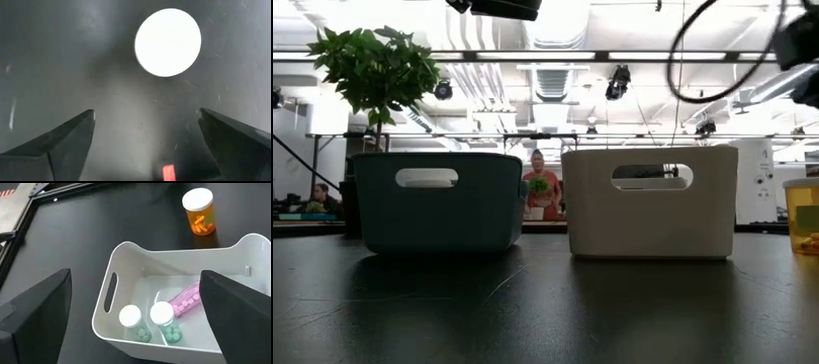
**How far forward along the tool axis does the white bin at [258, 252] sit relative to the gripper's fingertips? (in cm) No need to be exact.**
18 cm

**Should the jaws be shifted right to match up with the white bin at [258, 252]? (Y/N)**
Y

